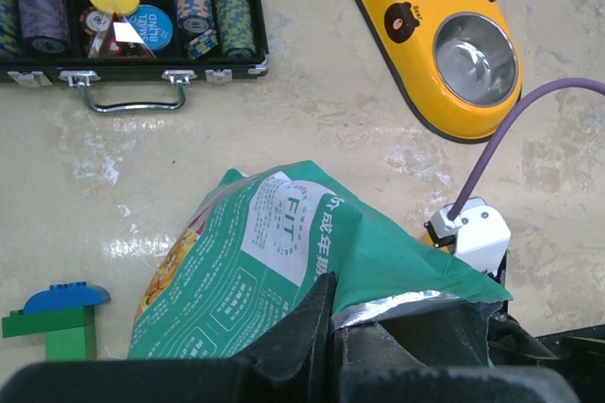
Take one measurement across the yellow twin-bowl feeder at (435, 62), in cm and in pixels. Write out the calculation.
Real size ≈ 18.1 cm
Edge pixels: (397, 81), (506, 28)
Size in the image = √((506 - 397)² + (81 - 28)²) = 121 px
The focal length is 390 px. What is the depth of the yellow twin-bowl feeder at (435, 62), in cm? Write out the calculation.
Depth = focal length · real size / size in the image = 390 · 18.1 / 121 = 58.3 cm
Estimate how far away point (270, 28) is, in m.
0.50
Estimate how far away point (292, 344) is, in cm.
8.2
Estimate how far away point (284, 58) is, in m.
0.50
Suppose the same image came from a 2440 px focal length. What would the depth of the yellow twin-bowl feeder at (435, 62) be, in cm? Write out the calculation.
Depth = focal length · real size / size in the image = 2440 · 18.1 / 121 = 365.0 cm
